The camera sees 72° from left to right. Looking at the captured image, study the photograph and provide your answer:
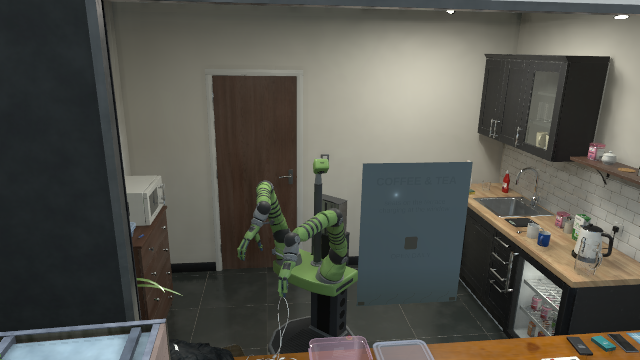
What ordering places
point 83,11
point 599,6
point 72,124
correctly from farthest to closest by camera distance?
point 599,6, point 72,124, point 83,11

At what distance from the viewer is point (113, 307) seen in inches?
62.18

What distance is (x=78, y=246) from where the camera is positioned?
1.499 m

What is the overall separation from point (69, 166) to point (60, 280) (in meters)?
0.420

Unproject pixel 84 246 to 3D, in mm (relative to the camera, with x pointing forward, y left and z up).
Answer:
(1501, 810, -229)

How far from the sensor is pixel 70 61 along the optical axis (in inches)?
52.35

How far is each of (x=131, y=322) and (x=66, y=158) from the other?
588mm

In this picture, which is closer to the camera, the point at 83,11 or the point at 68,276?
the point at 83,11

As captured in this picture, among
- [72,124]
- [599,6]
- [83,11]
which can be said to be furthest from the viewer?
[599,6]

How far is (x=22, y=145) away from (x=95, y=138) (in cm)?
22.3

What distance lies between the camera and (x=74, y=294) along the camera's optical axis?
154.7cm

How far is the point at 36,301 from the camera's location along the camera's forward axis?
153.8 centimetres

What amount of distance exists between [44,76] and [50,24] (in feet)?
0.511

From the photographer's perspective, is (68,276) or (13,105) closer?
(13,105)

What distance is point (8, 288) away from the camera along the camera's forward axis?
151.2 cm

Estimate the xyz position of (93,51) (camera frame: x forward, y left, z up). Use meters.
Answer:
(1.327, 0.689, 0.391)

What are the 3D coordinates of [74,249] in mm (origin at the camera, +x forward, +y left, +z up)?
(1500, 844, -239)

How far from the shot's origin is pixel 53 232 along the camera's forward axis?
4.838 ft

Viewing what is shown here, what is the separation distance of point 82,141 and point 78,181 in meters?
0.137

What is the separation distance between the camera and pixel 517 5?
1438 mm

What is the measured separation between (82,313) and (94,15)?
1.024 m

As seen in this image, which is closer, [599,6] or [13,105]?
[13,105]

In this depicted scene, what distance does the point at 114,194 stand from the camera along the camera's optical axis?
4.790 feet
